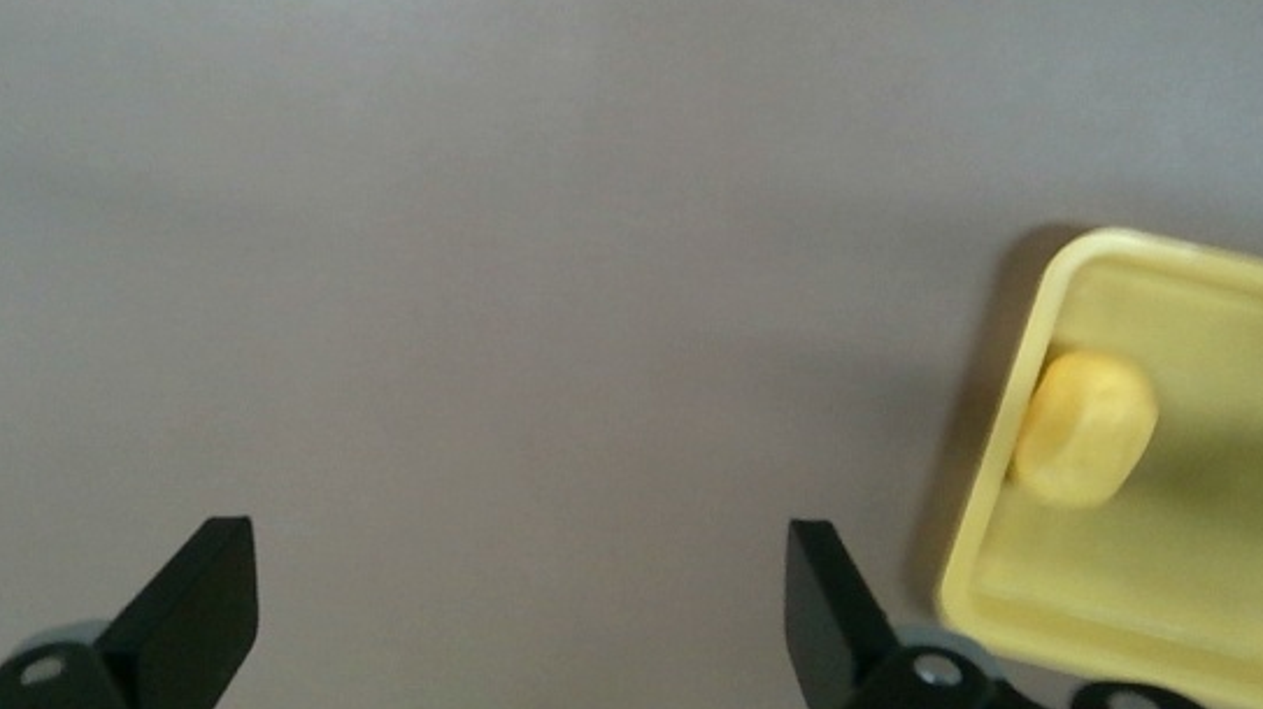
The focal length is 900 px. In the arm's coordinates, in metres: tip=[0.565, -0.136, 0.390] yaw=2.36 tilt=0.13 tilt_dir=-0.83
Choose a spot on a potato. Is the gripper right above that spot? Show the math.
Potato: at (1085, 426)
Going straight down, the gripper lands at: (646, 286)
Error right in the image ≈ 0.244 m
Error up in the image ≈ -0.076 m
Image right, in the arm's axes = (cos(yaw), sin(yaw)) = (cos(2.36), sin(2.36)) = (-0.710, 0.704)
Image up, in the arm's axes = (-sin(yaw), cos(yaw)) = (-0.704, -0.710)
Move = error right × image right + error up × image up = 0.244 × (-0.710, 0.704) + (-0.076) × (-0.704, -0.710) = (-0.120, 0.226) m
Target = tip + move = (0.565, -0.136) + (-0.120, 0.226) = (0.445, 0.090) m
Length of the move = √((-0.120)² + 0.226²) = 0.256 m
Lined up (within 0.02 m)? 0.256 ≥ 0.02, so no
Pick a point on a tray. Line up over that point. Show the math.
Tray: at (985, 473)
Going straight down, the gripper lands at: (646, 286)
Error right in the image ≈ 0.198 m
Error up in the image ≈ -0.111 m
Image right, in the arm's axes = (cos(yaw), sin(yaw)) = (cos(2.36), sin(2.36)) = (-0.710, 0.704)
Image up, in the arm's axes = (-sin(yaw), cos(yaw)) = (-0.704, -0.710)
Move = error right × image right + error up × image up = 0.198 × (-0.710, 0.704) + (-0.111) × (-0.704, -0.710) = (-0.062, 0.218) m
Target = tip + move = (0.565, -0.136) + (-0.062, 0.218) = (0.503, 0.082) m
Length of the move = √((-0.062)² + 0.218²) = 0.227 m
Lined up already (within 0.02 m)? 0.227 ≥ 0.02, so no
